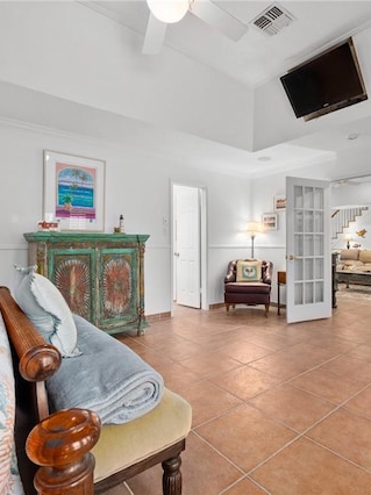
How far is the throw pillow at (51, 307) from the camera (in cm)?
124.4
